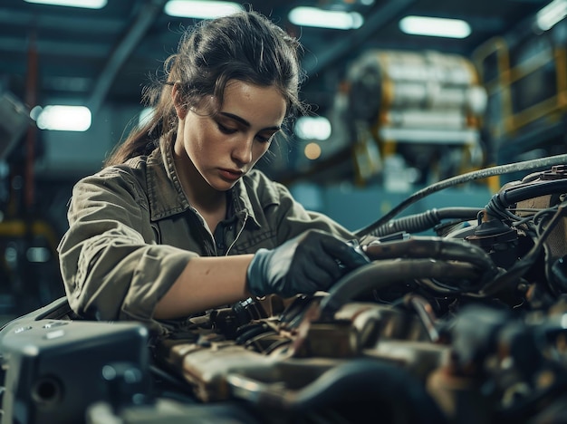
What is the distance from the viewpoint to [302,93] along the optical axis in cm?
196

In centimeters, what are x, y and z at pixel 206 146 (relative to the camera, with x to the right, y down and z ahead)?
(-17, -15, 140)

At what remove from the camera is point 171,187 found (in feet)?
4.57

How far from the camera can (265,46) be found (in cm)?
148

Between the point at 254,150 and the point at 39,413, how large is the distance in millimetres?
848

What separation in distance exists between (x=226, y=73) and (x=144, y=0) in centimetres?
535

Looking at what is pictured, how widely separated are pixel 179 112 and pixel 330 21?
6203 mm

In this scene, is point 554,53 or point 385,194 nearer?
point 385,194

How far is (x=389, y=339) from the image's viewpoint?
0.67 metres

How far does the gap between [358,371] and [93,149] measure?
1028 cm

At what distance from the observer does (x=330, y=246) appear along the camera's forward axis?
87 centimetres

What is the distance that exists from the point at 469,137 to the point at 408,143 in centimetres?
53

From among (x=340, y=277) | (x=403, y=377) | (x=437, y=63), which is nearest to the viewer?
(x=403, y=377)

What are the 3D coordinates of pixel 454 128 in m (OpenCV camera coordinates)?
(1.45, -0.71, 5.25)

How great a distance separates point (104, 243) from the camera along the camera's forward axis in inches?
39.7

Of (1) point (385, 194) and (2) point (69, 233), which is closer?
(2) point (69, 233)

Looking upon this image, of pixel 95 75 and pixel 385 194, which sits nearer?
pixel 385 194

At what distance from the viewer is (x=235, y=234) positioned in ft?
4.90

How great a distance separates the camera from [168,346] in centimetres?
90

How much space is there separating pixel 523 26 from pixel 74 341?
8.34 metres

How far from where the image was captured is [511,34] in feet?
26.8

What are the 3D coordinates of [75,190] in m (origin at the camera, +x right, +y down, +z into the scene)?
(-0.42, -0.04, 1.26)

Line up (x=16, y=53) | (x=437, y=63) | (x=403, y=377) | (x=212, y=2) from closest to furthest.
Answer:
(x=403, y=377) → (x=437, y=63) → (x=212, y=2) → (x=16, y=53)
